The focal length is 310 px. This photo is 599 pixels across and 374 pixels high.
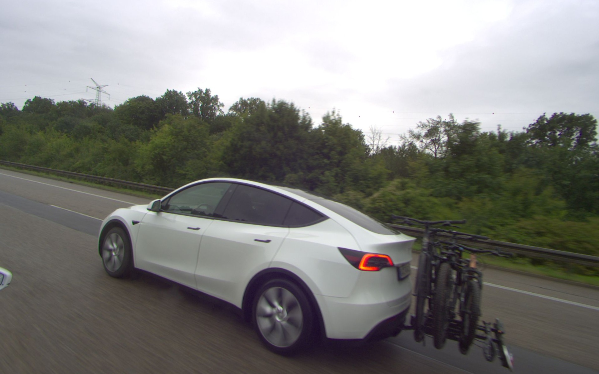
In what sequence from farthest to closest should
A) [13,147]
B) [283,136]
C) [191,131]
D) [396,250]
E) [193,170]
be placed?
[13,147], [191,131], [193,170], [283,136], [396,250]

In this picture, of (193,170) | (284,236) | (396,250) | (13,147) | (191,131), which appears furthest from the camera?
(13,147)

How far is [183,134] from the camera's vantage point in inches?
1041

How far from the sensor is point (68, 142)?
39.4m

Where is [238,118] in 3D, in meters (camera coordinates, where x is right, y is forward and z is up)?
(-4.52, 22.35, 5.40)

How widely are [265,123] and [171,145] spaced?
10.0 m

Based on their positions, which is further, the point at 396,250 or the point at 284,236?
the point at 284,236

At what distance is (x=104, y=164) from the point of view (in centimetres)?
3091

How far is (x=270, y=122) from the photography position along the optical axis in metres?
20.4

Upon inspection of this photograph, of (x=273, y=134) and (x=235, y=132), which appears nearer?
(x=273, y=134)

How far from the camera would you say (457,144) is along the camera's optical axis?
19.4 metres

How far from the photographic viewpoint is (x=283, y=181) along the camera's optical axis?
1962cm

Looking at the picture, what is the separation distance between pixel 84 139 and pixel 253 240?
4144cm

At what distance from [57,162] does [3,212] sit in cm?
3467

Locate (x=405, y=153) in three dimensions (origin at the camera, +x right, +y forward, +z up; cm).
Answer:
(1704, 5037, 659)

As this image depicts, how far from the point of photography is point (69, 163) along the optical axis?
110 ft

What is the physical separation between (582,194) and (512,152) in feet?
31.1

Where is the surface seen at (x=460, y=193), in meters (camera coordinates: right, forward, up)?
(10.58, 20.46, 0.11)

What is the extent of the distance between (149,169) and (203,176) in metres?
6.80

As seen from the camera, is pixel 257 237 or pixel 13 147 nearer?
pixel 257 237

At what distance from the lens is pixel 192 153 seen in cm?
2601

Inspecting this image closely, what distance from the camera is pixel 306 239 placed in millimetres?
2935

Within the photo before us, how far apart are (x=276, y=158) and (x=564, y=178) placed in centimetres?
3424
